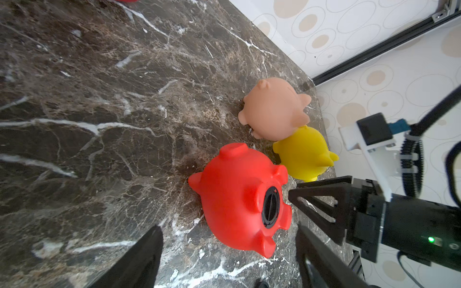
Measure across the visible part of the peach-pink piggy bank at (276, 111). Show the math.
True size ≈ 10.7 cm
Edge pixels: (252, 89), (296, 129)
Size in pixels = √((296 − 252)² + (129 − 89)²) = 59 px
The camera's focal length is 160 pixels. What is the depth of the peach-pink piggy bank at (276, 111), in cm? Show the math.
Depth = focal length × true size / size in pixels = 160 × 10.7 / 59 = 29.0 cm
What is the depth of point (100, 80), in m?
0.182
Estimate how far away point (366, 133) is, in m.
0.189
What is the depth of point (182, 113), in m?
0.244
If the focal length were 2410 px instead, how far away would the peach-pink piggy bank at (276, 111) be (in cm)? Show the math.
Depth = focal length × true size / size in pixels = 2410 × 10.7 / 59 = 437.1 cm
